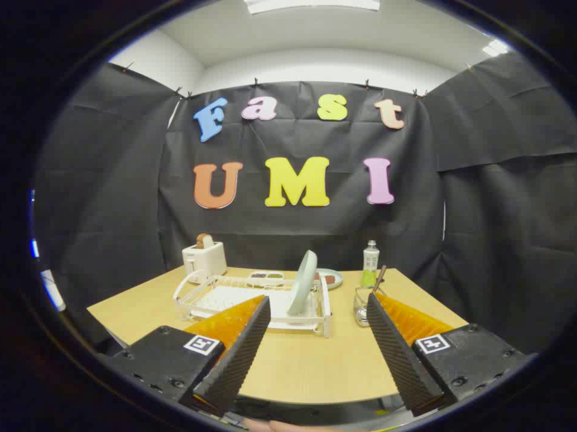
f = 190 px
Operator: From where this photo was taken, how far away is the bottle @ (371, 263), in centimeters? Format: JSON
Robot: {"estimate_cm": 64.8}
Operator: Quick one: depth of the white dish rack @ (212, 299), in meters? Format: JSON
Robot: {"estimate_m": 0.562}
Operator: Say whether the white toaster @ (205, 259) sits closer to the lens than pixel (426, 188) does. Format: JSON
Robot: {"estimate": true}
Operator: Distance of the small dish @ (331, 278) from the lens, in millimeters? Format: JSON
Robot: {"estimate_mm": 755}
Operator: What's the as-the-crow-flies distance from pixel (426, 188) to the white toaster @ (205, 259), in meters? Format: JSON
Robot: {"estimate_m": 1.186}
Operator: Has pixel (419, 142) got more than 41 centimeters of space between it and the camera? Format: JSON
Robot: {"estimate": true}
